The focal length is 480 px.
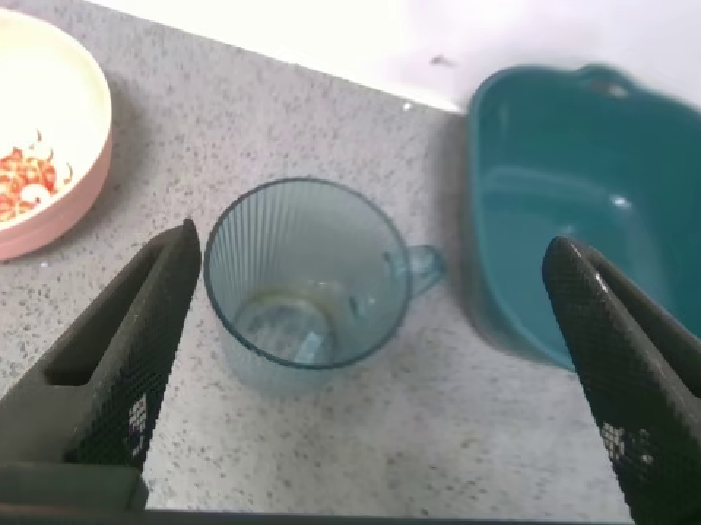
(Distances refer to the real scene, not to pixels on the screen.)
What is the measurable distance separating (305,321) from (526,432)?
152 mm

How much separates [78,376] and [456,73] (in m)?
0.360

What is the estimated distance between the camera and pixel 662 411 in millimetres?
79

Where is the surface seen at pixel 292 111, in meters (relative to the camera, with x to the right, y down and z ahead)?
(-0.045, -0.116, 0.363)

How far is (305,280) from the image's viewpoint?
0.299 meters

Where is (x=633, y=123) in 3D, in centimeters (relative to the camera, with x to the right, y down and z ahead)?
(19.8, -9.8, 33.9)

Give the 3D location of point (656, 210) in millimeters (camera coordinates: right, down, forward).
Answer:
(231, -39, 366)

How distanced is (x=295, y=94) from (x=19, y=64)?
0.184 meters

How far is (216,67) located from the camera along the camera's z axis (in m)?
0.365

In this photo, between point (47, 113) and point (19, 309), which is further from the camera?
point (47, 113)

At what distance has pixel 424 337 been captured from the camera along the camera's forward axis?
1.004 feet

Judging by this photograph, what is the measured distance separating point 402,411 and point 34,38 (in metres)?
0.295

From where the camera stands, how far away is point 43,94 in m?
0.271

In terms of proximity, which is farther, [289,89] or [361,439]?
[289,89]

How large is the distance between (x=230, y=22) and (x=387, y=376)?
289 millimetres

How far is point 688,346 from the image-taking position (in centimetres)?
8.7

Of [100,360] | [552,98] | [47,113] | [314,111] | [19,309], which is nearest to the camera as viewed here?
[100,360]

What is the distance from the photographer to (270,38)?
1.209 ft

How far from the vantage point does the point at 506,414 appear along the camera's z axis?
11.68 inches

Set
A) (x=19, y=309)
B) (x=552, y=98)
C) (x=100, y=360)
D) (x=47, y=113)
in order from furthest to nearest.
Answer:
(x=552, y=98) > (x=47, y=113) > (x=19, y=309) > (x=100, y=360)

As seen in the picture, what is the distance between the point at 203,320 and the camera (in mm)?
276

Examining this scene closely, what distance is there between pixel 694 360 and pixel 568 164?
31.6 centimetres

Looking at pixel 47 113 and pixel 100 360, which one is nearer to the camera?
pixel 100 360
